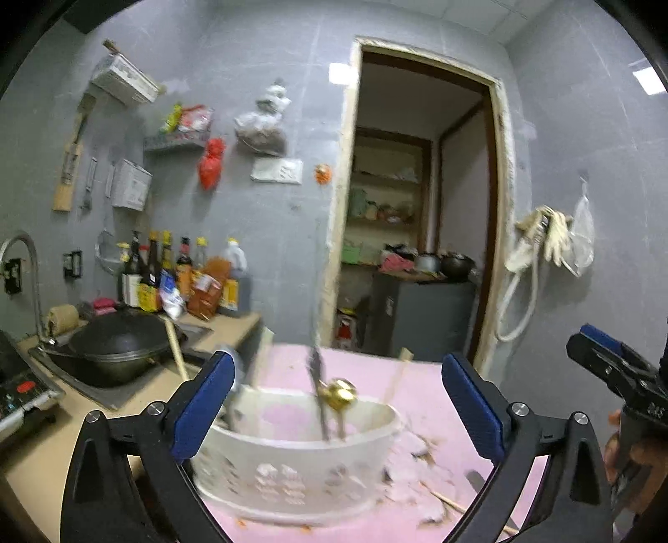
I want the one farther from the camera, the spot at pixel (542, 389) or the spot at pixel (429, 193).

The spot at pixel (429, 193)

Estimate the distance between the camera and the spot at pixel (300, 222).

0.854 m

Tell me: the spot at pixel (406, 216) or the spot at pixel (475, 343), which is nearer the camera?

The spot at pixel (475, 343)

